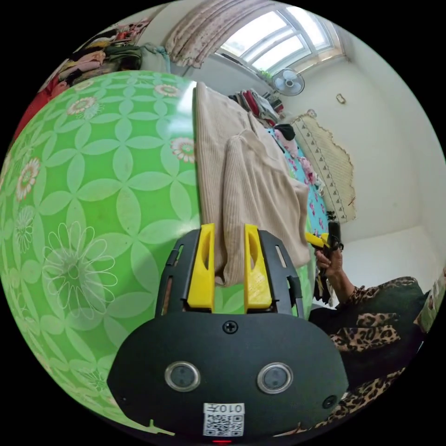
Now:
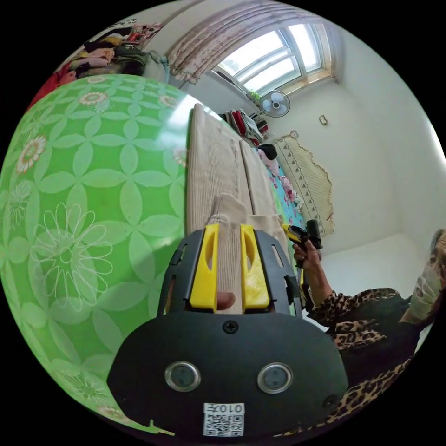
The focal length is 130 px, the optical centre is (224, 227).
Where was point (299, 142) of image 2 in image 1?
[318, 121]
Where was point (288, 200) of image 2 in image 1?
[309, 183]
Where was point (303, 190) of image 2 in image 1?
[324, 173]
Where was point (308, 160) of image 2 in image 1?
[328, 140]
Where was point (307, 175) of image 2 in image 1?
[328, 157]
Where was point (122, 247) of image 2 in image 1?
[124, 259]
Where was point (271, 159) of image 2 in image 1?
[289, 140]
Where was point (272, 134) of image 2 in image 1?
[288, 113]
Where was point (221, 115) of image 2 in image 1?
[231, 96]
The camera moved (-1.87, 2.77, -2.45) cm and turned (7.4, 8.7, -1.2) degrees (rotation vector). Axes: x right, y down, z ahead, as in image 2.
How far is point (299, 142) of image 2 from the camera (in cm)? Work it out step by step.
In image 1: (318, 121)
Lens distortion: too large to triangulate
Estimated depth ≈ 210.5 cm
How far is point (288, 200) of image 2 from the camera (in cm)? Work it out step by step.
In image 1: (309, 183)
Lens distortion: too large to triangulate
Estimated depth ≈ 206.5 cm
